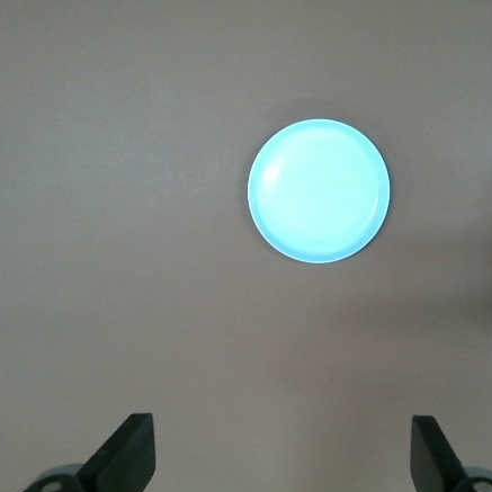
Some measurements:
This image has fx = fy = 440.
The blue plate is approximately nineteen centimetres in width.
